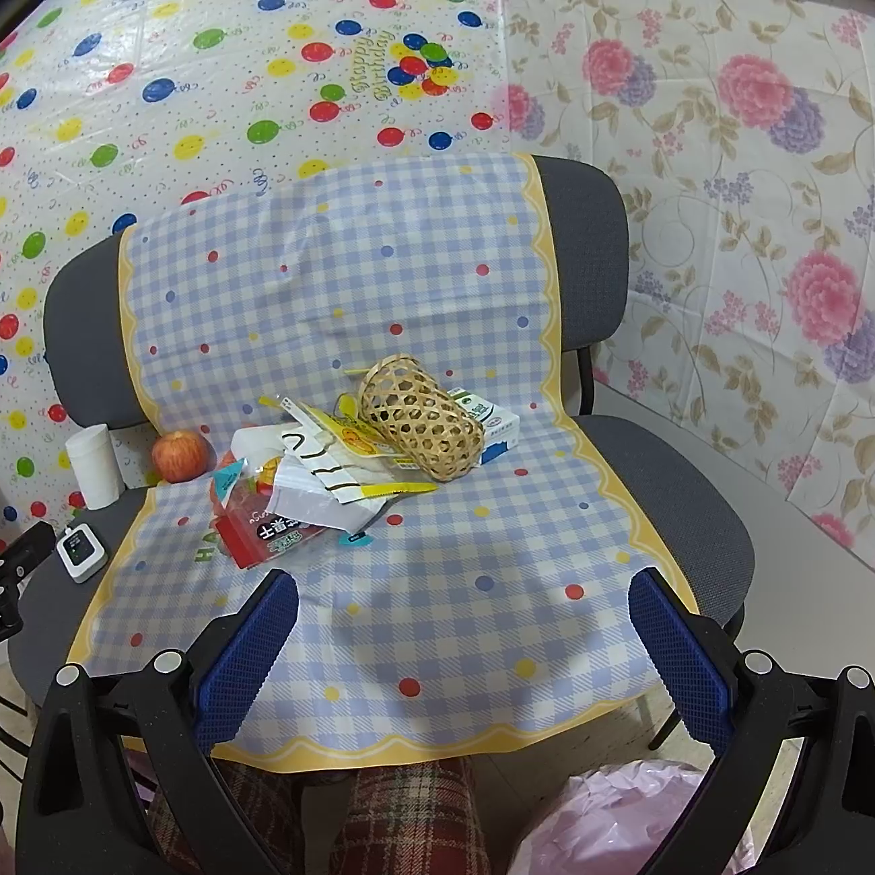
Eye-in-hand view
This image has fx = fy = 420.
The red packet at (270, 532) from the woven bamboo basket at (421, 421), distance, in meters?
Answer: Around 0.177 m, point to point.
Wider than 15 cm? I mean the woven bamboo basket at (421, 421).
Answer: Nope.
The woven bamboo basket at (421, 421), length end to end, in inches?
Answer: It measures roughly 6.2 in.
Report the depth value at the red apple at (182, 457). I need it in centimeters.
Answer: Around 45.1 cm.
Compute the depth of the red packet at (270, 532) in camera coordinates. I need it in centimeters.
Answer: Roughly 32.6 cm.
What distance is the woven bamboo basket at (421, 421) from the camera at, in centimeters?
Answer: That's 40.2 cm.
